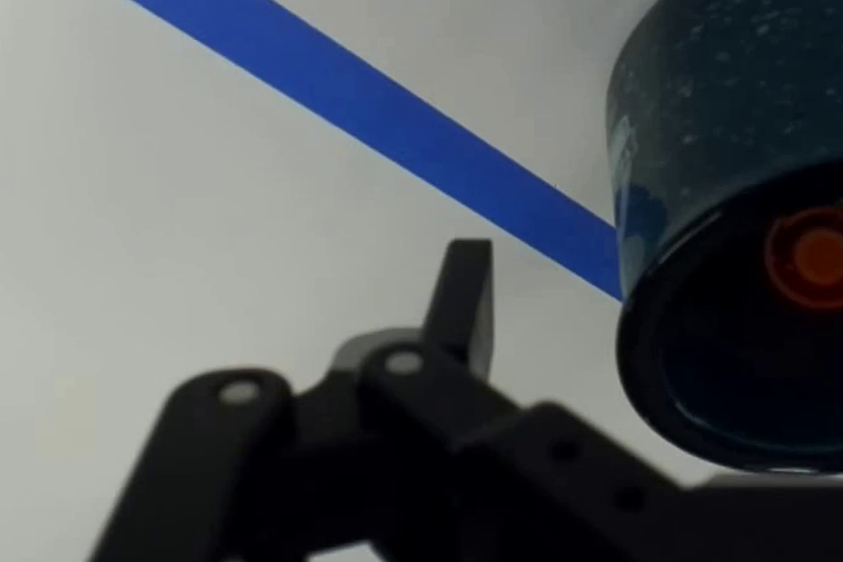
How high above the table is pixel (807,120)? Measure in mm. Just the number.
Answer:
78
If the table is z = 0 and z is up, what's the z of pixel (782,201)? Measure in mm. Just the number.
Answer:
93
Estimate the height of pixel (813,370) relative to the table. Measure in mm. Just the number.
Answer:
77
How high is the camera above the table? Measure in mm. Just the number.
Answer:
221
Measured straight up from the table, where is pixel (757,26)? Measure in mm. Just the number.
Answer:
38
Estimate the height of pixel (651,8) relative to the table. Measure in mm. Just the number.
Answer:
0
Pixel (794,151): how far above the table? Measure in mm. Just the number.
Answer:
87
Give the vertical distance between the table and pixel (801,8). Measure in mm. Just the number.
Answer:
35
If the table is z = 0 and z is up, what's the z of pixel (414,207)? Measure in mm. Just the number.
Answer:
0
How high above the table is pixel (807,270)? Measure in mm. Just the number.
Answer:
110
